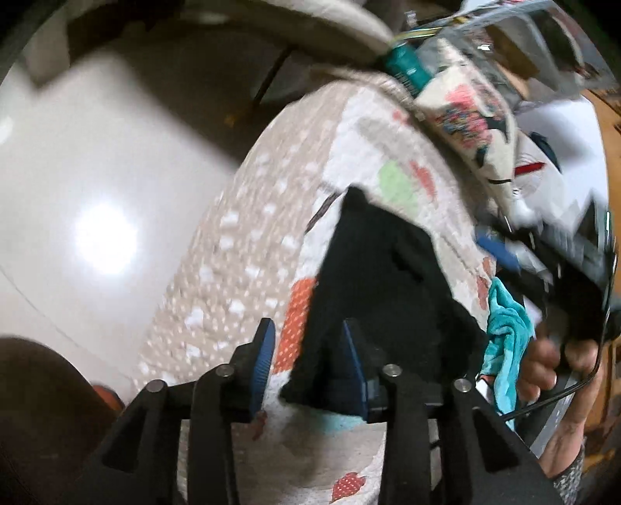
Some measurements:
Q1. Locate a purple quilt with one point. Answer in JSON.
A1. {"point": null}

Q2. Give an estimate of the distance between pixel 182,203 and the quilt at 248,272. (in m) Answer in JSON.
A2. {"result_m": 0.383}

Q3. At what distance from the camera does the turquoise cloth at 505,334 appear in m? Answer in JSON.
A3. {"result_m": 0.410}

